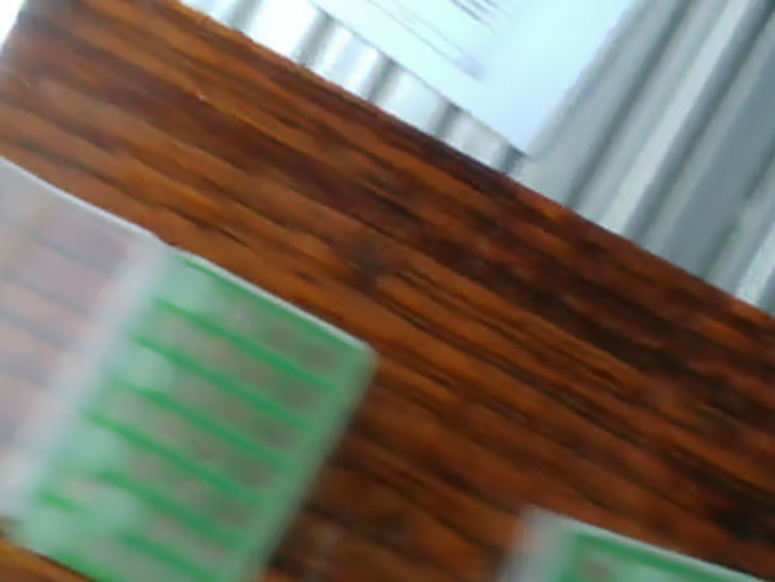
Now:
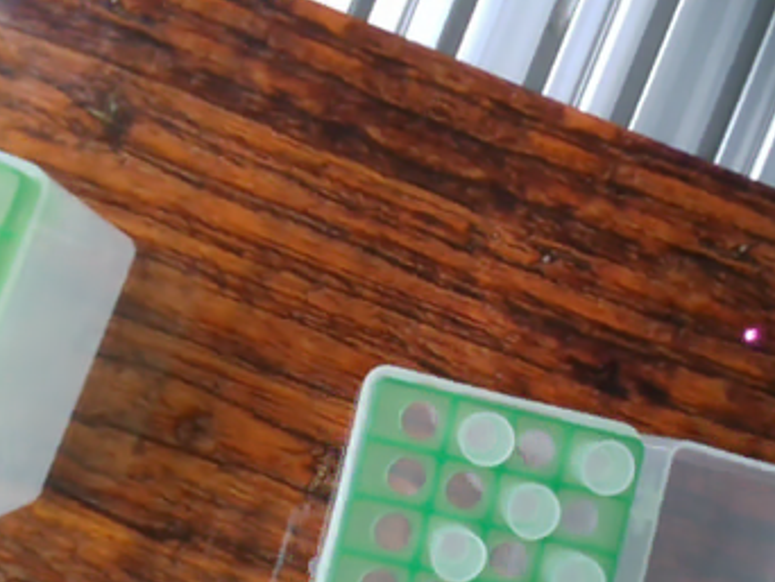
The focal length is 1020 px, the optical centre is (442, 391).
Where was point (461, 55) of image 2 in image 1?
[648, 246]
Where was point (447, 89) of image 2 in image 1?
[636, 273]
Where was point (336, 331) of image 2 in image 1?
[517, 459]
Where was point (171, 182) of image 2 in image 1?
[402, 324]
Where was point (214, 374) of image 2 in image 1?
[414, 483]
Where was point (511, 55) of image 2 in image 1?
[688, 251]
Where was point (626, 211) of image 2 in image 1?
[771, 387]
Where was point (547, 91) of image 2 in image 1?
[714, 281]
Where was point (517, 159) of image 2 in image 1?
[686, 335]
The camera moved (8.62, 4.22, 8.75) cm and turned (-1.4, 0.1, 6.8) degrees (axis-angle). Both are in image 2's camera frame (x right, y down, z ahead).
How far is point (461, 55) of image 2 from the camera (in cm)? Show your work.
In image 1: (648, 246)
Lens distortion: small
Corrected for the turn = (648, 246) rotated by (1.4, -0.1, -6.8) degrees = (627, 197)
Shift in x = 627 − 461 = 166 px
Pixels from centre = 627 − 442 = 185 px
Depth = (focal length × move right − pixels from centre × move ahead) / shift = (1020 × 8.62 − 185 × 8.75) / 166 = (8792.4 − 1618.75) / 166 = 7173.65 / 166 = 43.2 cm
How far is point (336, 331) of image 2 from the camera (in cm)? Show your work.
In image 1: (517, 459)
Lens distortion: small
Corrected for the turn = (517, 459) rotated by (1.4, -0.1, -6.8) degrees = (521, 425)
Shift in x = 521 − 336 = 185 px
Pixels from centre = 521 − 442 = 79 px
Depth = (focal length × move right − pixels from centre × move ahead) / shift = (1020 × 8.62 − 79 × 8.75) / 185 = (8792.4 − 691.25) / 185 = 8101.15 / 185 = 43.8 cm
